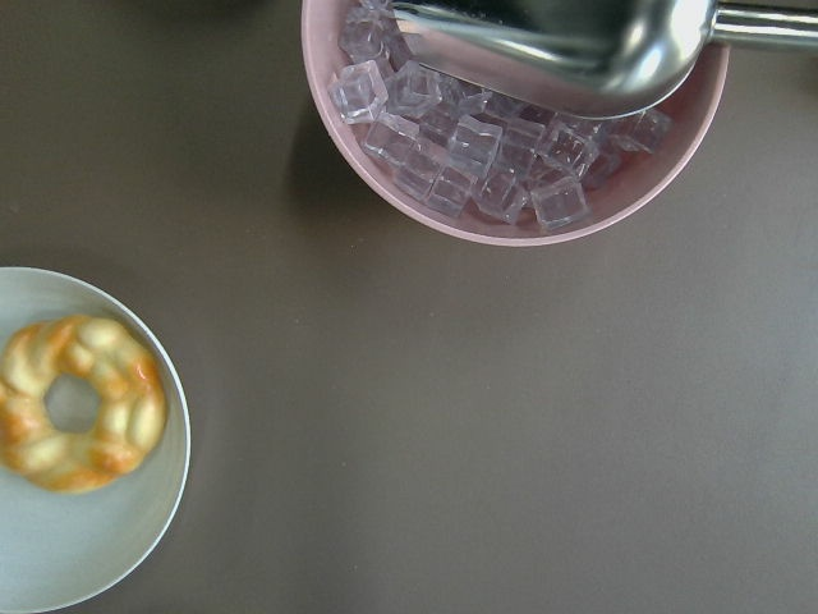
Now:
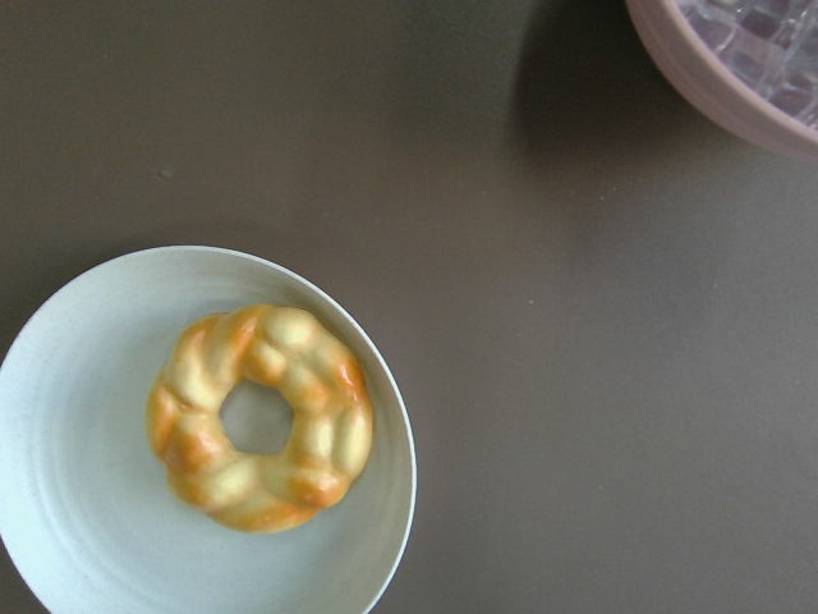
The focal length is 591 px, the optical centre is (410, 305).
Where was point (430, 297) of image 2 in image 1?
[219, 314]
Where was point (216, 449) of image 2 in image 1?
[35, 426]
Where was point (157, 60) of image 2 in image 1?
[12, 118]
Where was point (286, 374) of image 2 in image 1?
[93, 368]
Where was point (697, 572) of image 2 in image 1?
[413, 531]
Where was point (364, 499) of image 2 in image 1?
[158, 470]
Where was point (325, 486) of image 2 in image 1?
[119, 457]
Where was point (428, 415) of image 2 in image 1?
[215, 406]
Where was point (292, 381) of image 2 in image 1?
[96, 374]
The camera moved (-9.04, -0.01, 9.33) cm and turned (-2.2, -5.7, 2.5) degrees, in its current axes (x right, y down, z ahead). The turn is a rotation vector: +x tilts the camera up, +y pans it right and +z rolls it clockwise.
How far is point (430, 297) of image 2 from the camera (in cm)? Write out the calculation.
Match in image 1: (219, 314)
Lens distortion: small
Corrected for the turn = (219, 314) rotated by (2.2, 5.7, -2.5) degrees = (282, 298)
Shift in x = 282 − 430 = -148 px
Pixels from centre = 282 − 410 = -128 px
Depth = (focal length × move right − pixels from centre × move ahead) ÷ shift = (591 × (-9.04) − (-128) × 9.33) ÷ (-148) = (-5342.64 − (-1194.24)) ÷ (-148) = -4148.4 ÷ (-148) = 28.0 cm
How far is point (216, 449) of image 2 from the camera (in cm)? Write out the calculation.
Match in image 1: (35, 426)
Lens distortion: small
Corrected for the turn = (35, 426) rotated by (2.2, 5.7, -2.5) degrees = (120, 411)
Shift in x = 120 − 216 = -96 px
Pixels from centre = 120 − 410 = -290 px
Depth = (focal length × move right − pixels from centre × move ahead) ÷ shift = (591 × (-9.04) − (-290) × 9.33) ÷ (-96) = (-5342.64 − (-2705.7)) ÷ (-96) = -2636.94 ÷ (-96) = 27.5 cm
